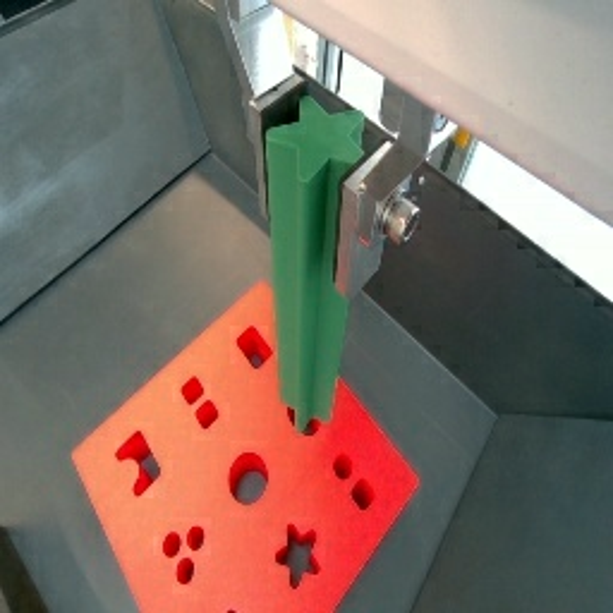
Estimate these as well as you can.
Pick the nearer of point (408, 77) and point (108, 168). point (408, 77)
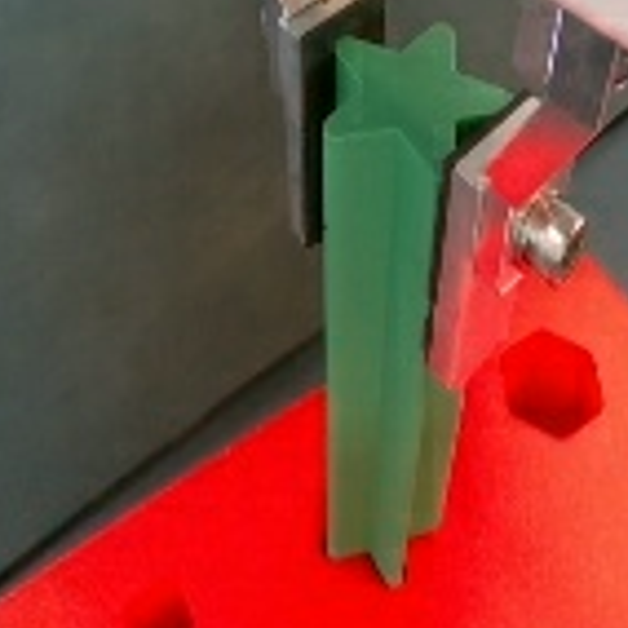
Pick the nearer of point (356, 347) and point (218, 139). point (356, 347)
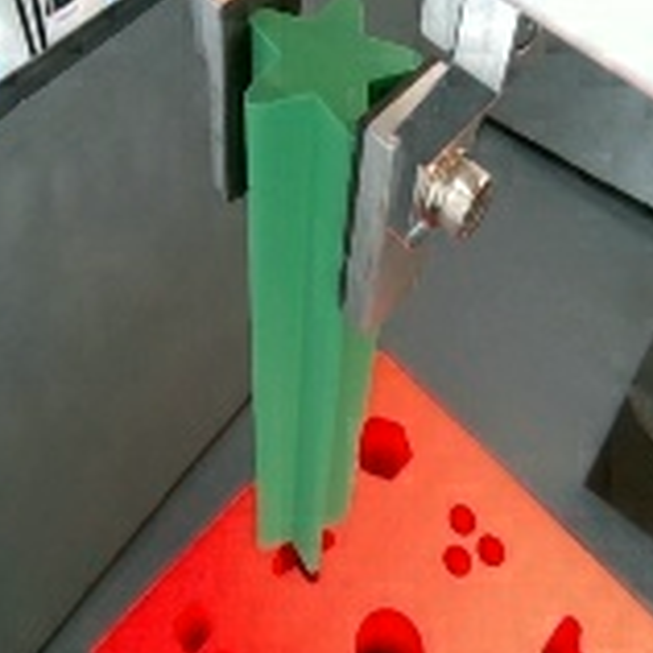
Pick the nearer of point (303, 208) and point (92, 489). point (303, 208)
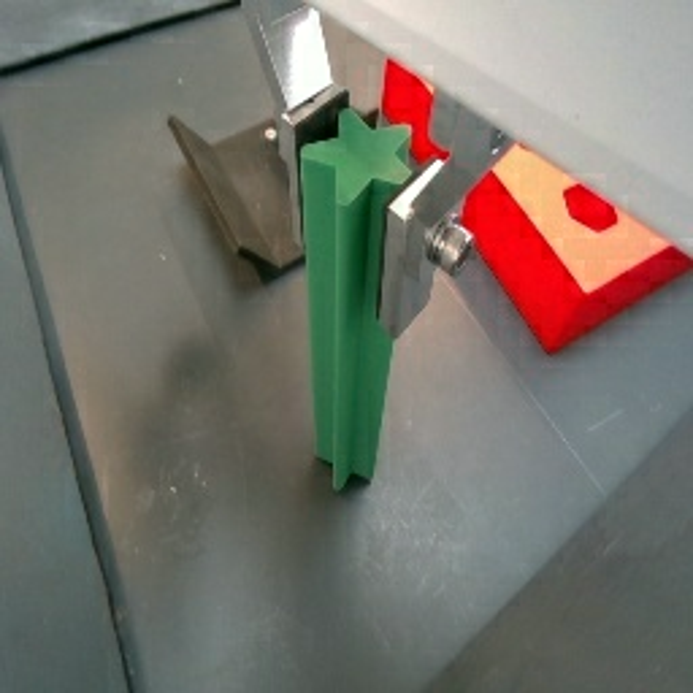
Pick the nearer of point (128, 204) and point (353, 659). point (353, 659)
